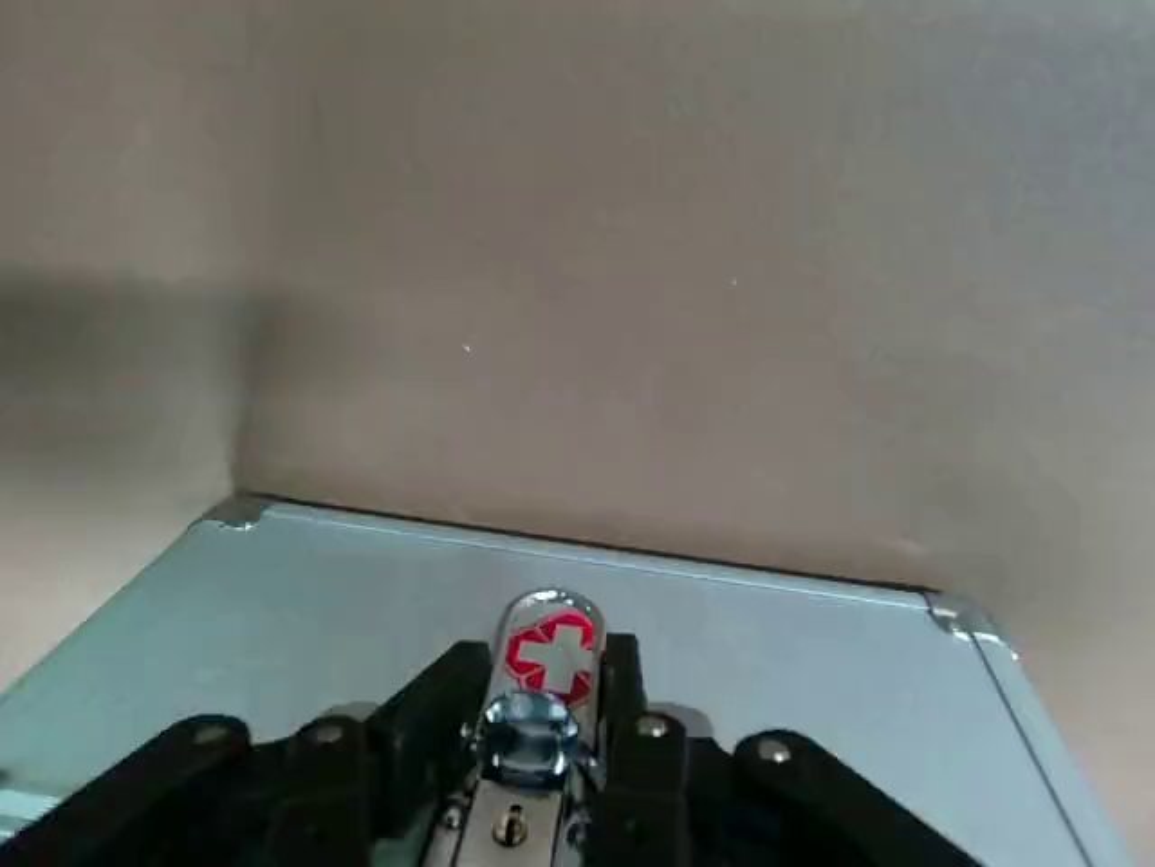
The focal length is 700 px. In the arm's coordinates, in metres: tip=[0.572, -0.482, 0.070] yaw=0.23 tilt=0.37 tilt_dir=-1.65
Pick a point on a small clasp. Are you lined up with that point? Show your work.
Small clasp: at (547, 660)
Where the gripper would land: (545, 660)
Error right in the image ≈ -0.001 m
Error up in the image ≈ -0.005 m
Image right, in the arm's axes = (cos(yaw), sin(yaw)) = (cos(0.23), sin(0.23)) = (0.974, 0.228)
Image up, in the arm's axes = (-sin(yaw), cos(yaw)) = (-0.228, 0.974)
Move = error right · image right + error up · image up = -0.001 · (0.974, 0.228) + (-0.005) · (-0.228, 0.974) = (0.000, -0.005) m
New position = tip + move = (0.572, -0.482) + (0.000, -0.005) = (0.572, -0.487) m
Length of the move = √(0.000² + (-0.005)²) = 0.005 m
Lined up (within 0.02 m)? 0.005 < 0.02, so yes
